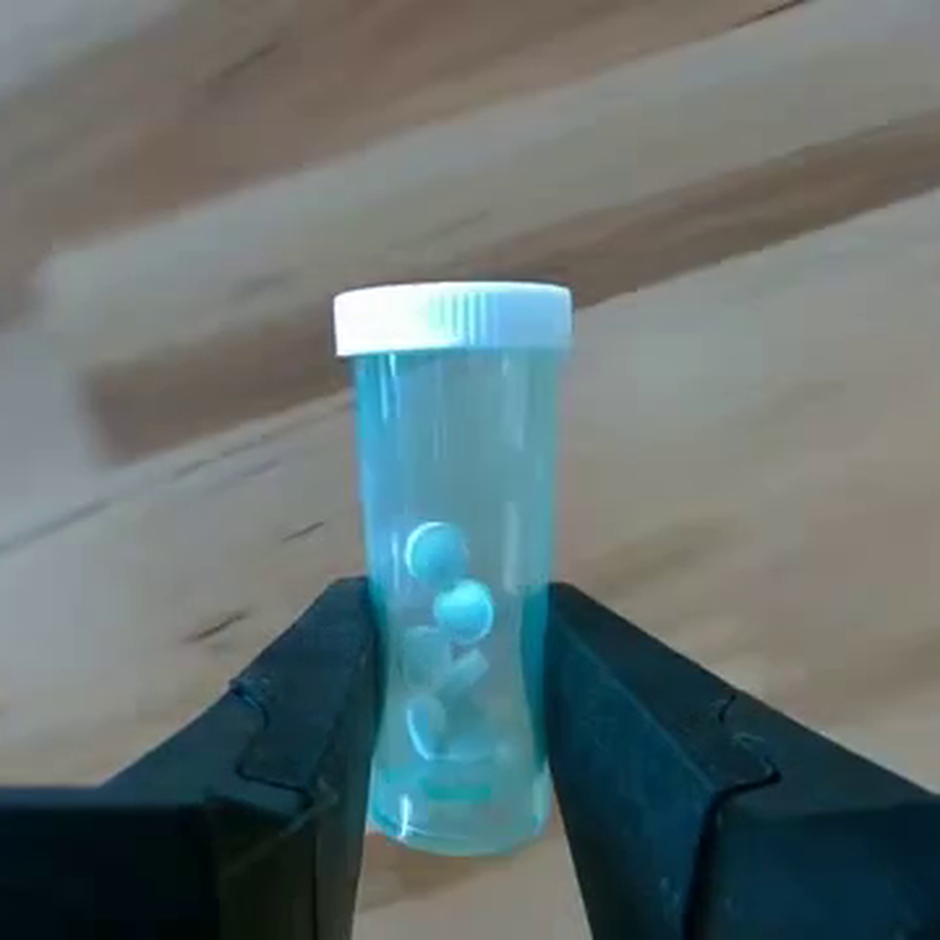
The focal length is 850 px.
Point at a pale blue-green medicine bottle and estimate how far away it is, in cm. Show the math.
Position in the image: (453, 348)
Edges: (453, 283), (453, 852)
Apparent size = 852 − 283 = 569 px
Real size ≈ 6.4 cm
Depth = focal length × real size / apparent size = 850 × 6.4 / 569 = 9.6 cm
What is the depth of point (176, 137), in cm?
16.7
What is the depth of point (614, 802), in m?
0.078
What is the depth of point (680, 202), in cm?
17.0
